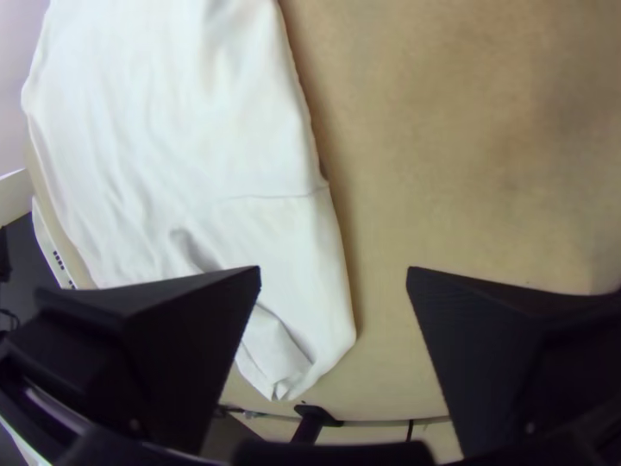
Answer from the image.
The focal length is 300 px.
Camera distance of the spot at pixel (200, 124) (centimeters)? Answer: 19.2 cm
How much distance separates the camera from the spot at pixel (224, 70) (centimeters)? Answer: 16.4 cm
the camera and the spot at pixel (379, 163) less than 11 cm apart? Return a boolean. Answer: false
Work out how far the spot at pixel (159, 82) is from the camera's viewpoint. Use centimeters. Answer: 19.1 cm
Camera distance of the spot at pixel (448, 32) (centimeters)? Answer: 10.6 cm
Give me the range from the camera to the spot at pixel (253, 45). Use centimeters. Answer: 14.9 cm
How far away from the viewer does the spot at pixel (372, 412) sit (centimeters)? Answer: 28.6 cm
